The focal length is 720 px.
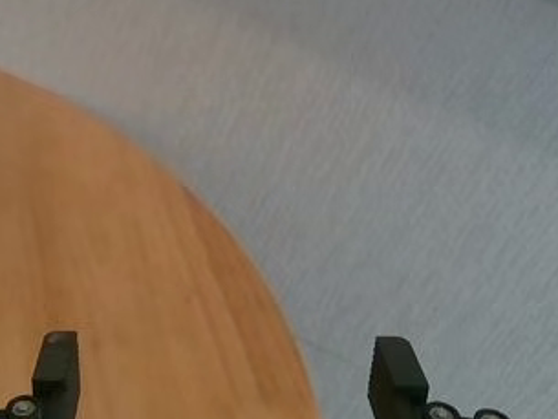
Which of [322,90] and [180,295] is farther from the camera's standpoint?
[322,90]

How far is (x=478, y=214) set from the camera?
21.99 inches

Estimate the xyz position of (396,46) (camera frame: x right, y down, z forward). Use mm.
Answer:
(80, -114, 512)

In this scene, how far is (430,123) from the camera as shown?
1.748 feet

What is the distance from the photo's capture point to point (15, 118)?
50.5 cm

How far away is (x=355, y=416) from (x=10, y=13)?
0.446m

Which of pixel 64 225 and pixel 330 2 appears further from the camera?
pixel 330 2

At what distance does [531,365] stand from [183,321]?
0.330m

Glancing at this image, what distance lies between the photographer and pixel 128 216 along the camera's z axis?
1.507 feet

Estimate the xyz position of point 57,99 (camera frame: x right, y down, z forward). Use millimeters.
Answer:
(-176, -88, 555)

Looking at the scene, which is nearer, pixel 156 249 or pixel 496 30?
pixel 156 249

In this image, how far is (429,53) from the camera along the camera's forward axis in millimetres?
511

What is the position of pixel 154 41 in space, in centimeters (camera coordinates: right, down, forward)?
(-9.4, -12.7, 53.2)

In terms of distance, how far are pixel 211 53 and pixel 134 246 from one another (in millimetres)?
171

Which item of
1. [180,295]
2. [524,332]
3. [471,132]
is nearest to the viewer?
[180,295]

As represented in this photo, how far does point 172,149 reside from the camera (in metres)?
0.569

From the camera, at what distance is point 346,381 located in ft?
2.095

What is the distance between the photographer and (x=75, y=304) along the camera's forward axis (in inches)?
14.70

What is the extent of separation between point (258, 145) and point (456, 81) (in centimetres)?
14.9

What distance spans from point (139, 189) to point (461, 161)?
0.763 ft

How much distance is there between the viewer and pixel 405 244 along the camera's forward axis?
577mm

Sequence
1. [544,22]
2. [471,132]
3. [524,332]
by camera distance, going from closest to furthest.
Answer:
[544,22], [471,132], [524,332]

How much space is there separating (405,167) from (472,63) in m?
0.089
